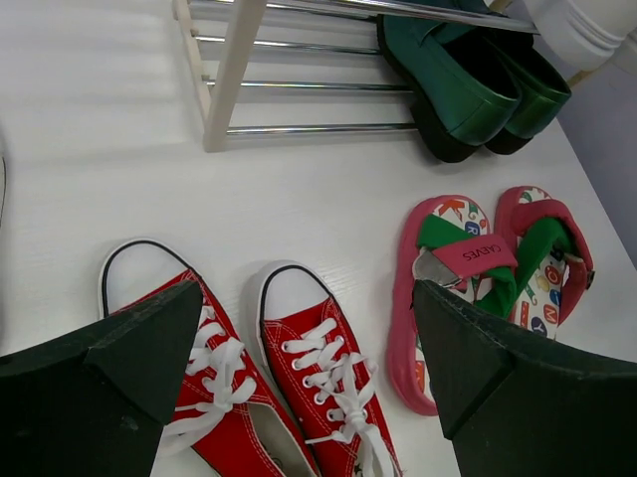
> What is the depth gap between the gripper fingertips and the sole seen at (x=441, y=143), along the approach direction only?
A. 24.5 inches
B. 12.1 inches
B. 12.1 inches
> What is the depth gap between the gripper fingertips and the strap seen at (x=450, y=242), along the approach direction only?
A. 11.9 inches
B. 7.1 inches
B. 7.1 inches
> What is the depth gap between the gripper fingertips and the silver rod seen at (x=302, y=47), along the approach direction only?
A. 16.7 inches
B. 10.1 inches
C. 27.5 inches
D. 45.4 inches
A. 16.7 inches
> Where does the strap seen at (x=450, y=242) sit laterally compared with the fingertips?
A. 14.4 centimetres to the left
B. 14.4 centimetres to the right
B. 14.4 centimetres to the right
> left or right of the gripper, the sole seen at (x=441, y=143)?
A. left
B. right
B. right
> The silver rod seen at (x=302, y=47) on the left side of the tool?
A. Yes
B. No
A. Yes
